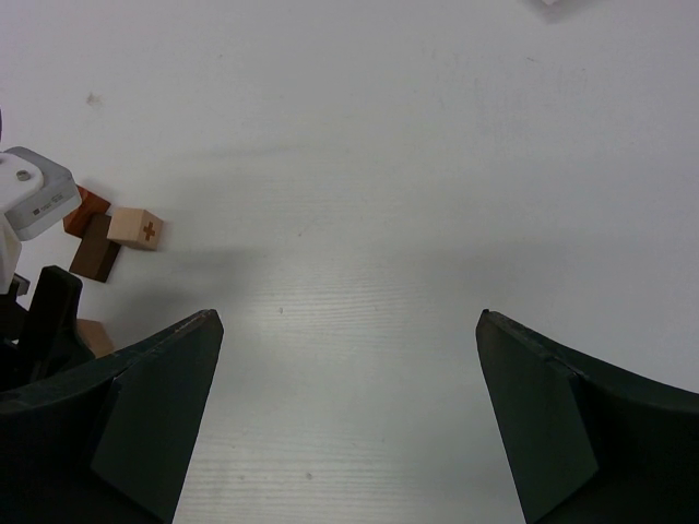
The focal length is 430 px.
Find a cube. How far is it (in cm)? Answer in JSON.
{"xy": [137, 228], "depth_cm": 36.5}
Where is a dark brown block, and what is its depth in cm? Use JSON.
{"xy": [95, 255], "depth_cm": 38.1}
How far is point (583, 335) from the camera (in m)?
0.330
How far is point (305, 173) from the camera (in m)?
0.391
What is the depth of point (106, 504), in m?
0.083
